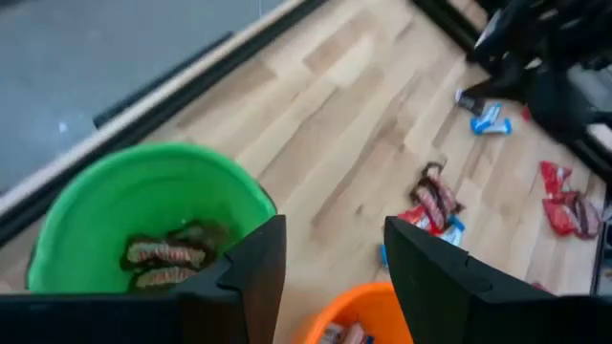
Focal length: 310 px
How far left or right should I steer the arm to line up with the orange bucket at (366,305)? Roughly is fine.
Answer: 5 cm right
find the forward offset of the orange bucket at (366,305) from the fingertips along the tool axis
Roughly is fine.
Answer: 14 cm
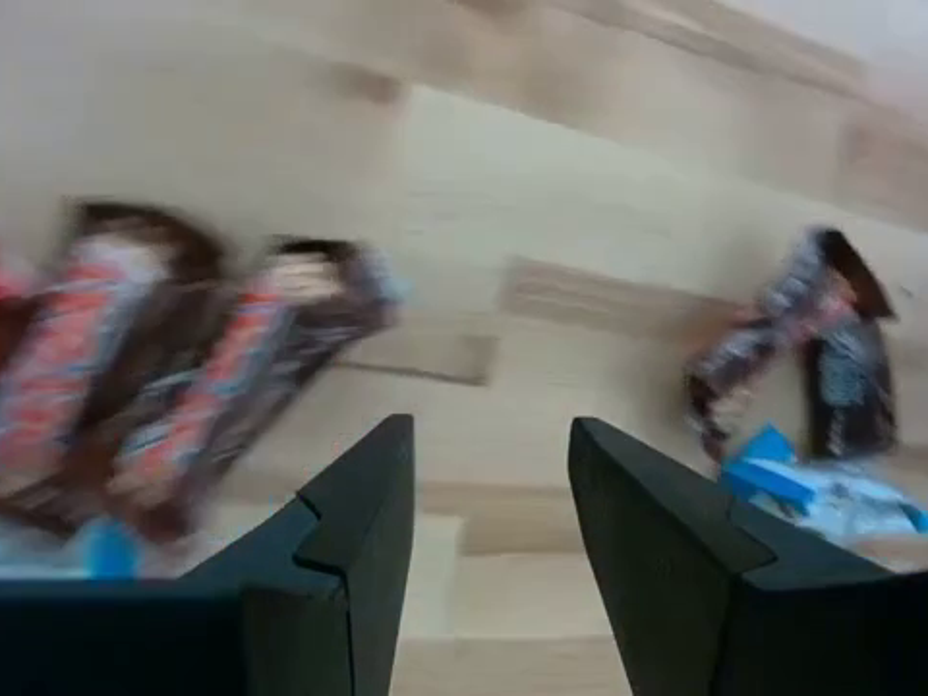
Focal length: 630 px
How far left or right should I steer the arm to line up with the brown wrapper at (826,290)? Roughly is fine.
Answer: 12 cm right
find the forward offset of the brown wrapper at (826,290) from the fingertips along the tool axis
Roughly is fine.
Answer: 11 cm
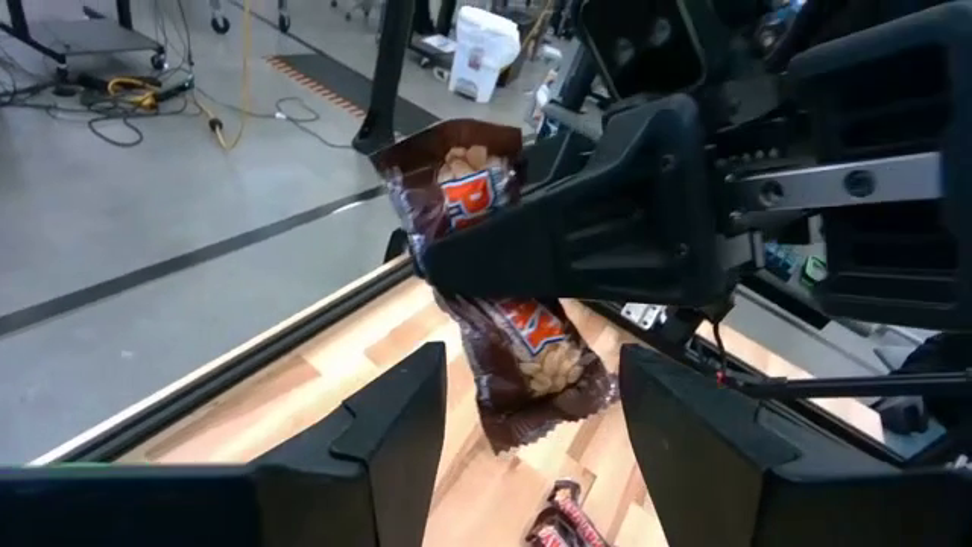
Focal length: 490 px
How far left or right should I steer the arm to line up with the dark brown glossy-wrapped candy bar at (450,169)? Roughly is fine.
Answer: 2 cm left
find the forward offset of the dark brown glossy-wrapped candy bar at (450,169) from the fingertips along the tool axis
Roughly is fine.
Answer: 4 cm
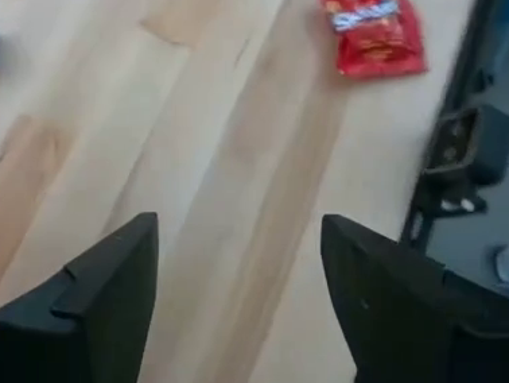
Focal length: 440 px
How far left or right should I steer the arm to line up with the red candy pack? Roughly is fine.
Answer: 12 cm right
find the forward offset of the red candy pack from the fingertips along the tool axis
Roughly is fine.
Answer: 23 cm
